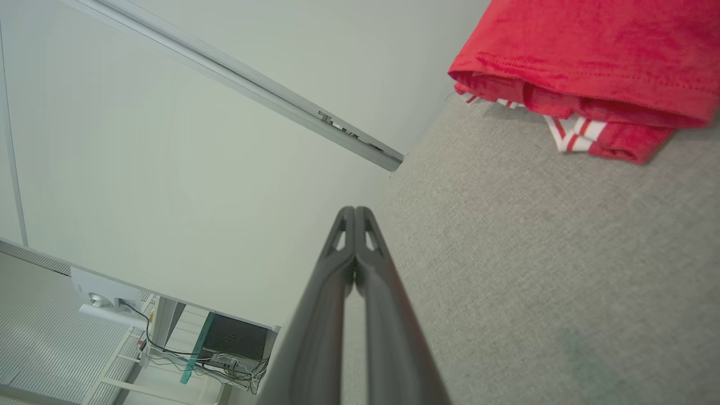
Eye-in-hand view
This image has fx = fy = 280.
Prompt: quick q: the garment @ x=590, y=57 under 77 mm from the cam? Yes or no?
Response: no

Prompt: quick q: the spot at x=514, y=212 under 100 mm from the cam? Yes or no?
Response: no

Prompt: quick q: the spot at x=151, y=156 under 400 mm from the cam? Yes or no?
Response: no

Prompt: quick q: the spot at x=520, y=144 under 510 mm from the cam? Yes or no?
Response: yes

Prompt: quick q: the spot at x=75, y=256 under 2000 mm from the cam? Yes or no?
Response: yes

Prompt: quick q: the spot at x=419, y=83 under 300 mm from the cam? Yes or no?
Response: no

